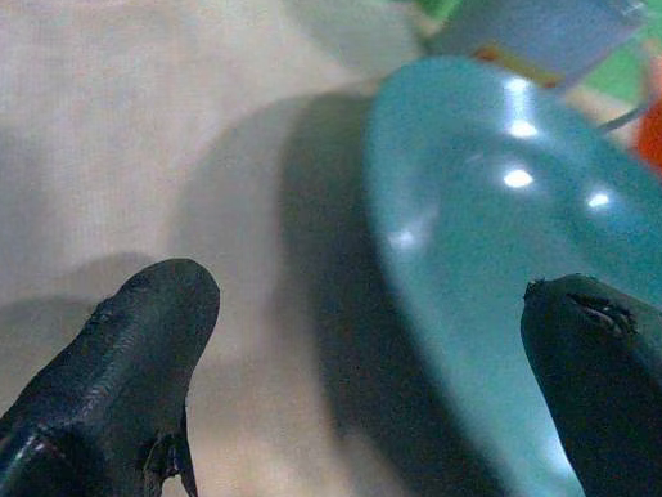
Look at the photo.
How far away does the spot at pixel (205, 285) sit from the point where this was shot?
A) 35.9 cm B) 70.6 cm C) 9.3 cm D) 18.3 cm
Answer: C)
At what distance from the camera does the spot at pixel (611, 165) appear?
A) 36.2 cm B) 12.3 cm C) 25.2 cm D) 17.6 cm
Answer: C)
What depth does the camera see the spot at pixel (386, 188) at?
A) 20.4 cm B) 30.3 cm C) 45.0 cm D) 13.8 cm
Answer: D)
